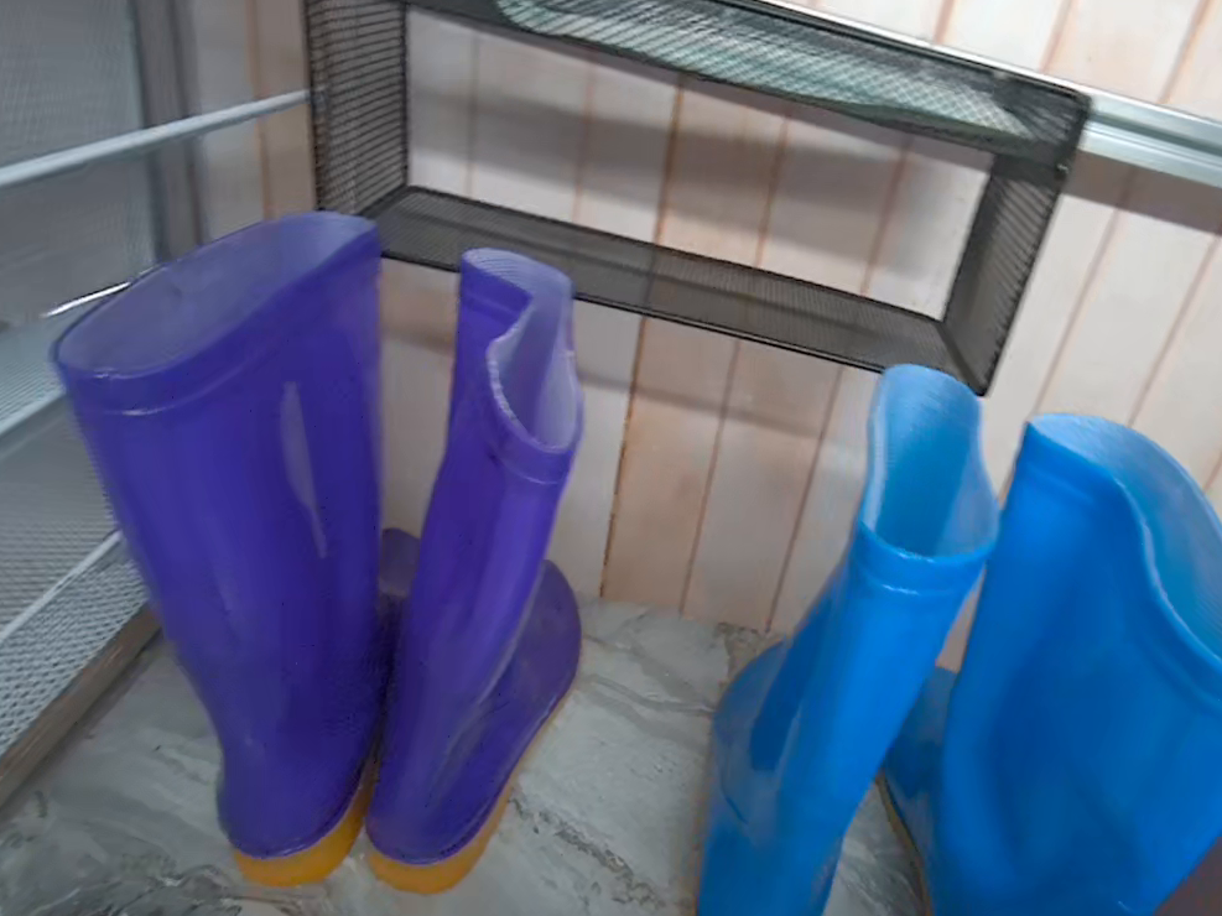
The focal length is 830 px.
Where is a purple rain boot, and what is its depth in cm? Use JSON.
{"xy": [488, 651], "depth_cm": 32.2}
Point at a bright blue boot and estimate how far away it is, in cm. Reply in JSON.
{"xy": [1074, 765], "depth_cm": 31.3}
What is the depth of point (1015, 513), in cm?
35.9
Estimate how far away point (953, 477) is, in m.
0.31
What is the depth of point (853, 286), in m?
0.54
